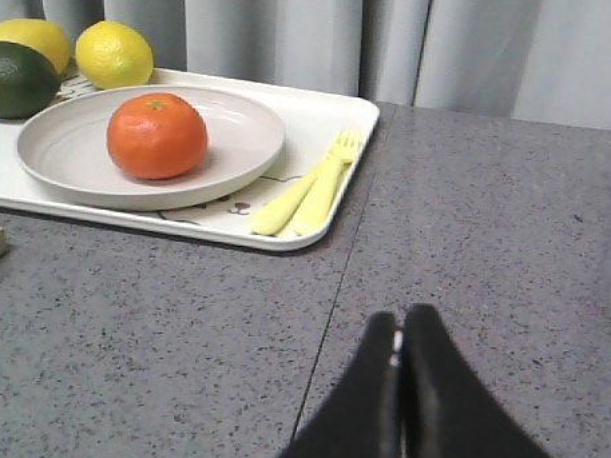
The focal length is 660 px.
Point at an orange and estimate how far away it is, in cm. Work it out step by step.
Location: (157, 136)
Edge pixels: (157, 92), (157, 178)
Apparent size = 178 - 92 = 86 px
Actual size ≈ 6.6 cm
Depth = focal length × actual size / apparent size = 660 × 6.6 / 86 = 50.7 cm
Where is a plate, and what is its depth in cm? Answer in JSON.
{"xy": [62, 152], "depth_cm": 53.1}
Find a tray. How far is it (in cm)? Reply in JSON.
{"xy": [314, 116], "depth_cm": 63.8}
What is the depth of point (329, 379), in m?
0.349
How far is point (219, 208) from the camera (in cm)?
48.1
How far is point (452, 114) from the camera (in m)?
0.683
